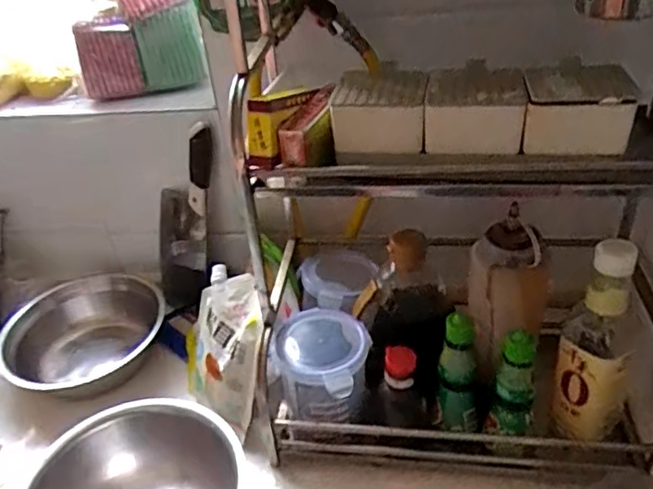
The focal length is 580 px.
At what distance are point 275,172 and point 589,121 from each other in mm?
259

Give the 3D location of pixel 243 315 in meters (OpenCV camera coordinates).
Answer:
(-0.098, 0.084, 0.680)

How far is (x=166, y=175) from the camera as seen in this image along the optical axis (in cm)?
84.8

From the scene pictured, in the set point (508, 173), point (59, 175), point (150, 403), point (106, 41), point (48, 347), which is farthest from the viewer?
point (59, 175)

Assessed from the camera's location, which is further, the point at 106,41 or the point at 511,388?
the point at 106,41

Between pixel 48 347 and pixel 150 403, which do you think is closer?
pixel 150 403

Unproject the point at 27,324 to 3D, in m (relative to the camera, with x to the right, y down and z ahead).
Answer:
(-0.449, 0.120, 0.851)

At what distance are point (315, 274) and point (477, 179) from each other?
274mm

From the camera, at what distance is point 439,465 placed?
2.064 ft

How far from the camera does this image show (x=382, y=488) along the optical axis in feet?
2.088

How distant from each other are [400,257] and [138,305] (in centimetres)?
46.9

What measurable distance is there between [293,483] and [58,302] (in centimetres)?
45.5

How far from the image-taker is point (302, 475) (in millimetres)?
659

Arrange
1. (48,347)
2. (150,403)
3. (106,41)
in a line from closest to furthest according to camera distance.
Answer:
(150,403) < (106,41) < (48,347)

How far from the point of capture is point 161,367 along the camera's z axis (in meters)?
0.810

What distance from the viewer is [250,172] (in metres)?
0.512

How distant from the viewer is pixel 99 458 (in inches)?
24.56

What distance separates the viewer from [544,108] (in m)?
0.463

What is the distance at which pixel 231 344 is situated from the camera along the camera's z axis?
2.222 feet

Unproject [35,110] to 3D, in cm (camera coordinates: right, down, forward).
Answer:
(-40.3, -18.5, 78.5)

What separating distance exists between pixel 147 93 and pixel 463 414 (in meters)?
0.579

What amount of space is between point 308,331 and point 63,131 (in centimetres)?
46.3

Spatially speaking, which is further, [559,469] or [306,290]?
[306,290]
